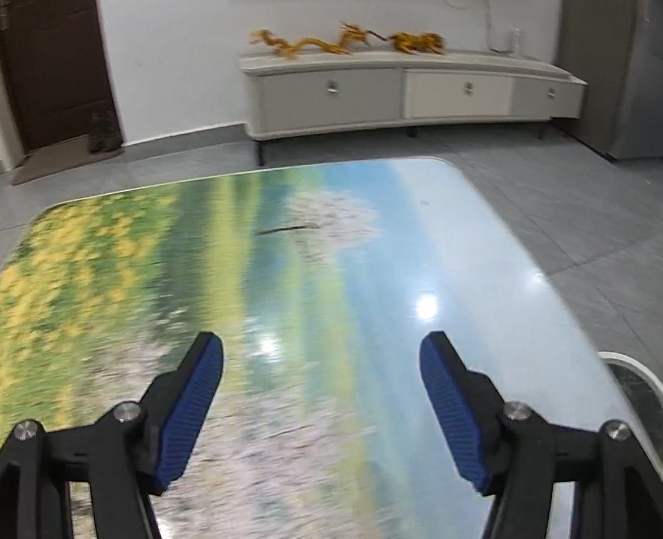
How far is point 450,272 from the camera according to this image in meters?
0.319

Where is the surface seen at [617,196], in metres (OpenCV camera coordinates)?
(1.320, -0.301, 1.319)

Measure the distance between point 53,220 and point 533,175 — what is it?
165.5 centimetres

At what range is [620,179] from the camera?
1452mm

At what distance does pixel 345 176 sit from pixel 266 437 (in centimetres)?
32.0

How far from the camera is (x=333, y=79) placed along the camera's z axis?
1.284 meters

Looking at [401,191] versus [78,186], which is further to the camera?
[78,186]

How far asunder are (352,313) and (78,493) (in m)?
0.244

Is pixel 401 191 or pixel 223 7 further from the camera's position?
pixel 223 7

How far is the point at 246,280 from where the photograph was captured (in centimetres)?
31.6

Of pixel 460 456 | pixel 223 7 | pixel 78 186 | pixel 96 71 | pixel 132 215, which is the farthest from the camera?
pixel 96 71

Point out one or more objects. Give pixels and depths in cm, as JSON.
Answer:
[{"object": "long low grey-and-white cabinet", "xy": [407, 92], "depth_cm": 139.8}, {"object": "dark brown panelled door", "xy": [48, 6], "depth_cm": 129.4}]

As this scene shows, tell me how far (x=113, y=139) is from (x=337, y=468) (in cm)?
199.0

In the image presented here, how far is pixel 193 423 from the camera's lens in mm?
86

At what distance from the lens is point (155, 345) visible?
10.34 inches

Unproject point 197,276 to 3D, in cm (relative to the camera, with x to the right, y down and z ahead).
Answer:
(-12.0, 0.7, 32.0)

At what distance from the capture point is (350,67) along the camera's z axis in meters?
1.270

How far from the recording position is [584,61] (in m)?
1.504
